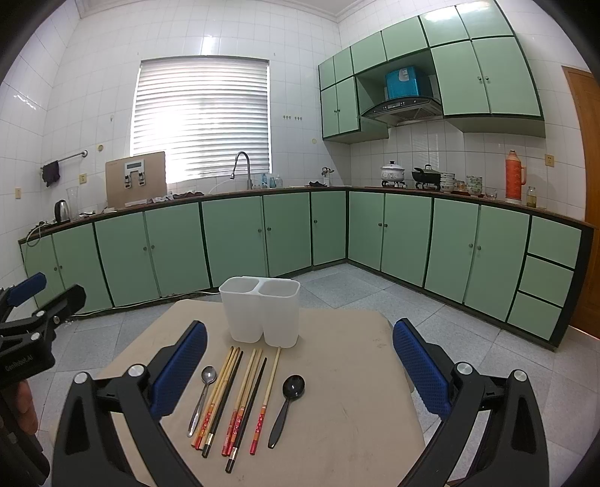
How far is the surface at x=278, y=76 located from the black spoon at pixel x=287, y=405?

2.9 m

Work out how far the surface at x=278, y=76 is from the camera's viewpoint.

2.0 m

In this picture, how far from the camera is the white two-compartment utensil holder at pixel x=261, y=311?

0.4 m

